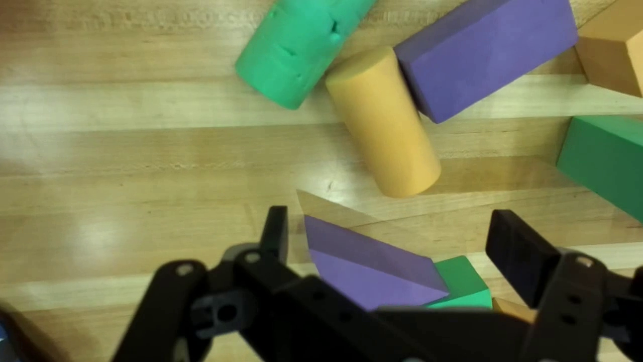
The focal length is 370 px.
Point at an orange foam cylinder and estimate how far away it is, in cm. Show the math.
Location: (384, 122)
Edges: (354, 55), (411, 196)
Size in the image = √((411 − 354)² + (196 − 55)²) = 152 px
Real size ≈ 8.0 cm
Depth = focal length × real size ÷ size in the image = 370 × 8.0 ÷ 152 = 19.5 cm
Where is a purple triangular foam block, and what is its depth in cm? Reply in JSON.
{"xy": [369, 268], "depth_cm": 22.8}
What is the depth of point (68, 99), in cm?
19.7
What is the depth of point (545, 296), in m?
0.091
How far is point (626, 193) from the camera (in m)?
0.199
